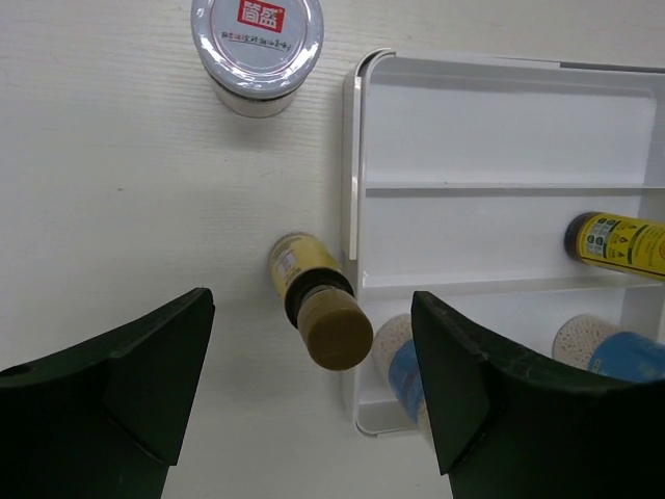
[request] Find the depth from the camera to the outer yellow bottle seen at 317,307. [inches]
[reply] Approx. 7 in
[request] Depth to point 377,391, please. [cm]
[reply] Approx. 34 cm
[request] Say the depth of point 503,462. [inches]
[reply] Approx. 3 in
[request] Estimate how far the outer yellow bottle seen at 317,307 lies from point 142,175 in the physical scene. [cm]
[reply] Approx. 18 cm
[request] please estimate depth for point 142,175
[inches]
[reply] Approx. 11 in
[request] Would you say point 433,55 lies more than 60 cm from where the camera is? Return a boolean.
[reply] False
